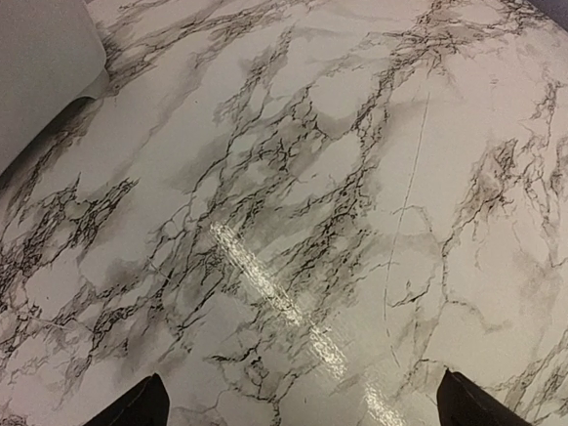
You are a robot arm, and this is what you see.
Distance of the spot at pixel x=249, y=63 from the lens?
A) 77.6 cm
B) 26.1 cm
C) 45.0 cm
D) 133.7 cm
B
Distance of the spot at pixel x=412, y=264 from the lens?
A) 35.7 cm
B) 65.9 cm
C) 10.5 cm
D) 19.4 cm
D
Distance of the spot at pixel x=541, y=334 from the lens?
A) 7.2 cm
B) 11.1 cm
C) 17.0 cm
C
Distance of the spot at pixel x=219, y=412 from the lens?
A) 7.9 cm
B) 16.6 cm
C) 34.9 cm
B
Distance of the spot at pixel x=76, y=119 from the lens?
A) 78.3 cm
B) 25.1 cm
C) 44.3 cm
B
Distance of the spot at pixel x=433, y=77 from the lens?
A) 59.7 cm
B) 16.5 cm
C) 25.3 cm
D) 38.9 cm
C
